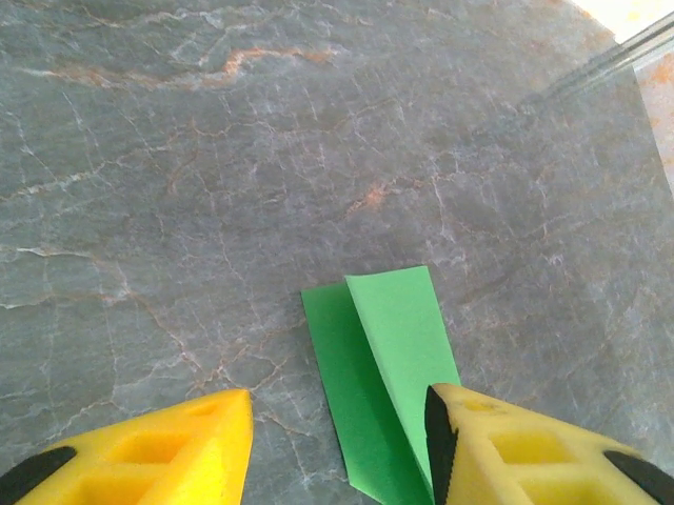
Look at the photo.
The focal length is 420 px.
- Kindly provide the distance between the folded paper at (x=379, y=359) and the surface at (x=195, y=490).
- Approximately 17.5 cm.
- Looking at this photo, what's the depth of the folded paper at (x=379, y=359)?
- Approximately 23.0 cm.
- Which is at less depth: the surface at (x=440, y=297) or the surface at (x=114, y=444)?
- The surface at (x=114, y=444).
- The surface at (x=502, y=241) is how far from the surface at (x=440, y=297)?
- Approximately 9.4 cm.
- What's farther from the viewpoint: the surface at (x=666, y=144) or the surface at (x=397, y=157)?
- The surface at (x=666, y=144).
- Along the viewing direction, how far away is the surface at (x=201, y=155)?
- Approximately 20.8 cm.
- Less than 10 cm from the camera: is that where the surface at (x=195, y=490) is? (Y/N)
- Y.
